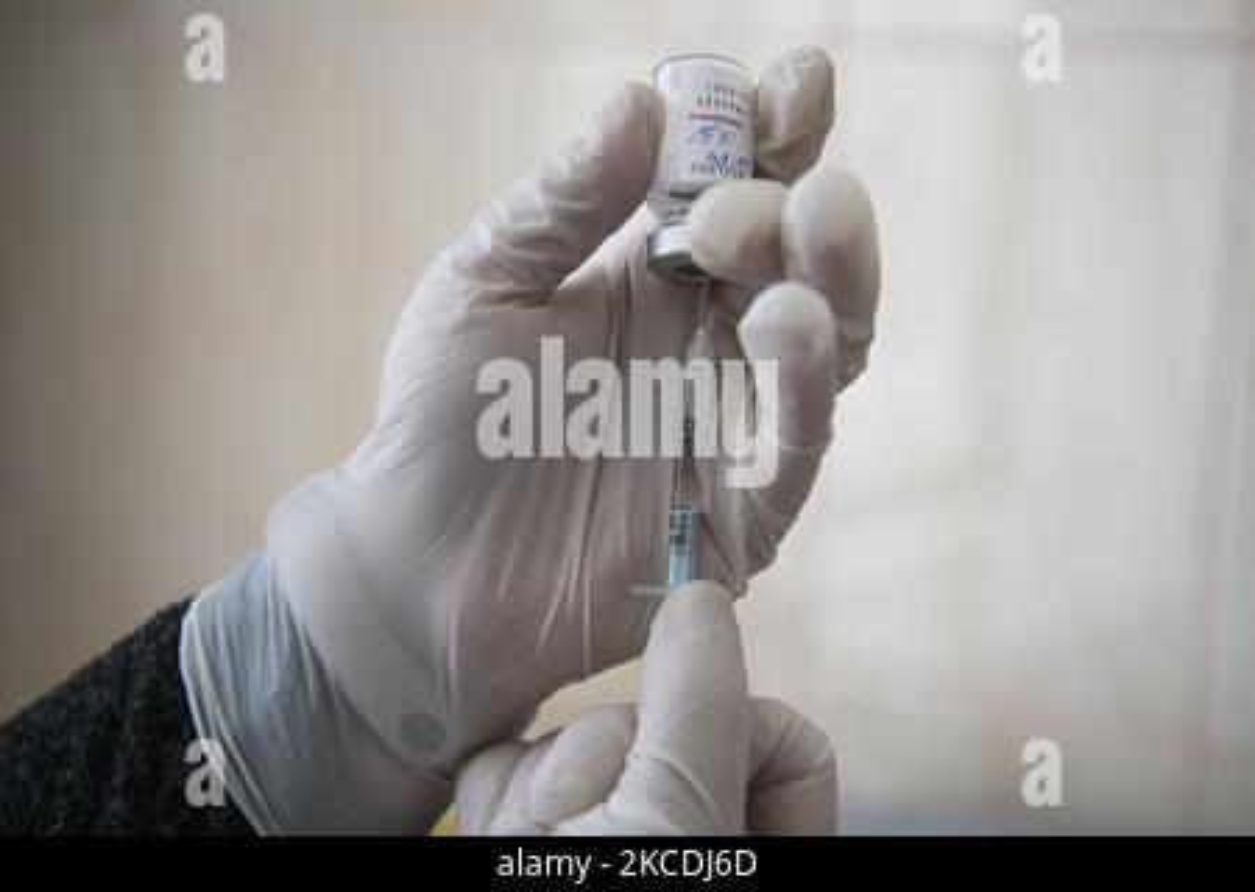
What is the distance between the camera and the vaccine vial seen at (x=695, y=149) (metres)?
0.215m.
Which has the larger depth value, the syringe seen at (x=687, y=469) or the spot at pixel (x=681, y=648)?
The syringe seen at (x=687, y=469).
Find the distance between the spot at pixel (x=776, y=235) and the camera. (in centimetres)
19.7cm.
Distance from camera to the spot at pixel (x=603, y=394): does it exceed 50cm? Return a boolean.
False
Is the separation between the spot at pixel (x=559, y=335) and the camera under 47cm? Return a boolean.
True
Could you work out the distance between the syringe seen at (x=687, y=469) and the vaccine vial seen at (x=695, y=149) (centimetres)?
7.4cm.
